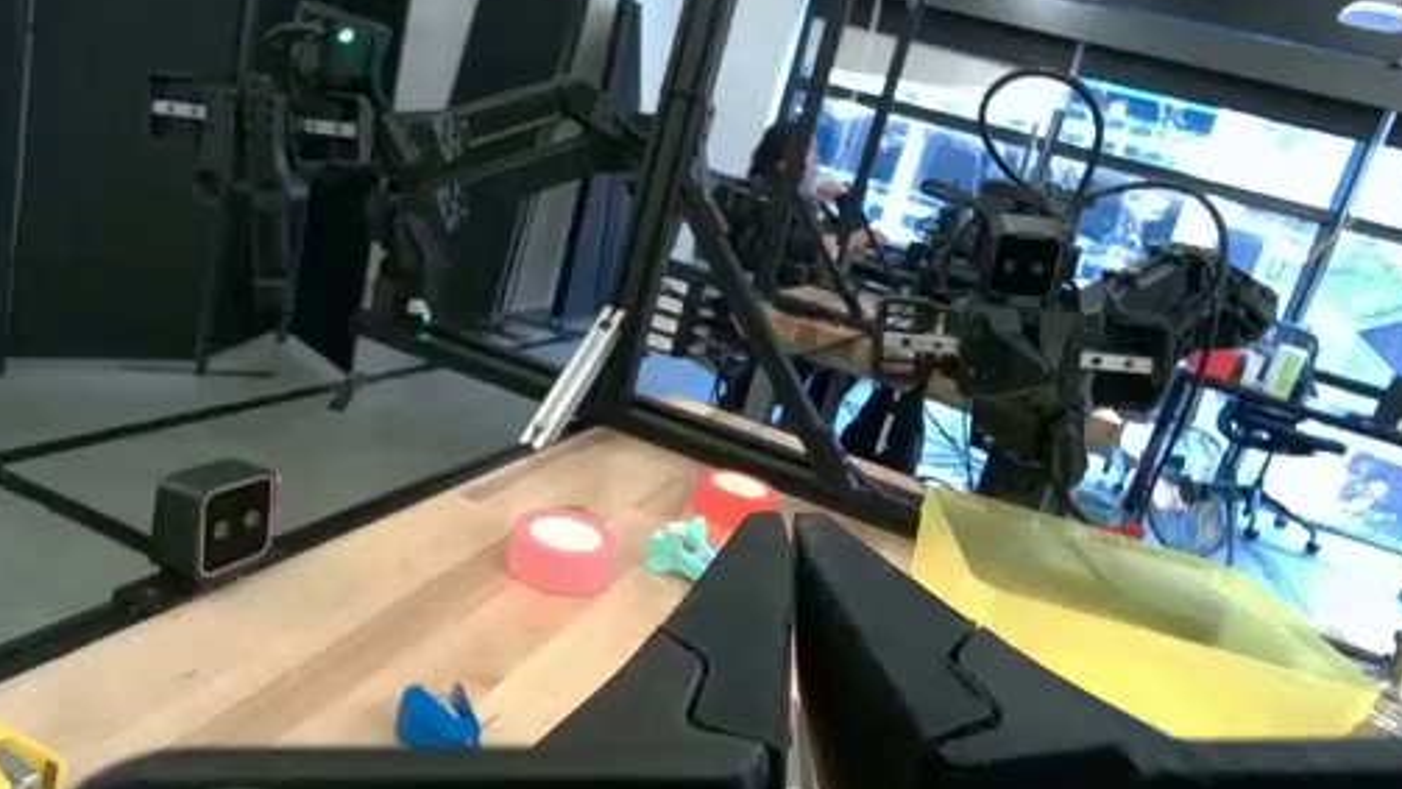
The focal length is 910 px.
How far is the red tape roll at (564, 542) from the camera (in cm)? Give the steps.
Real size ≈ 6.1 cm
Opposite edges: (508, 553), (614, 553)
Size in pixels = 614 − 508 = 106 px
Distance from the camera = focal length × real size / size in pixels = 910 × 6.1 / 106 = 52.4 cm
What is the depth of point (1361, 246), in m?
3.723
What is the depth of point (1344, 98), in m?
3.738
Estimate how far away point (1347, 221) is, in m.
3.747
